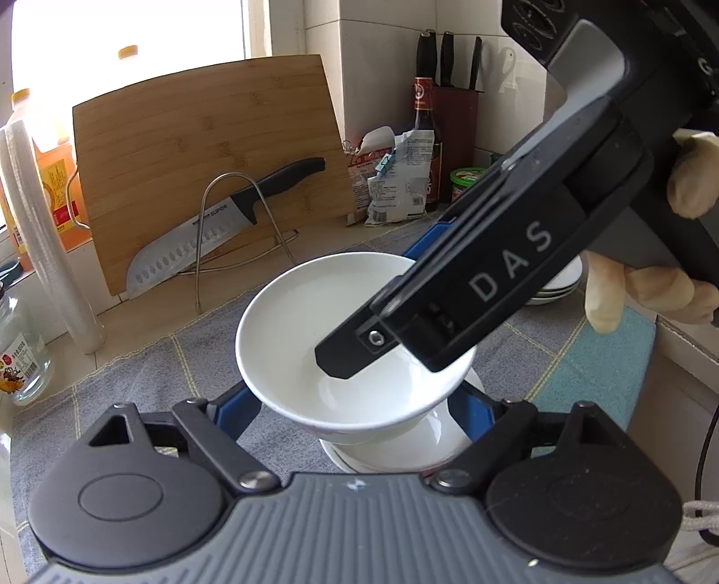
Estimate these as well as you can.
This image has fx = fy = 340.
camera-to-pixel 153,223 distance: 33.8 cm
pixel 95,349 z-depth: 32.9 cm
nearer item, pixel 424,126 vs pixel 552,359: Pixel 552,359
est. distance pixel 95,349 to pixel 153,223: 17.9 cm
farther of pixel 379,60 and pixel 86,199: Pixel 379,60
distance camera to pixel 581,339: 32.2 cm
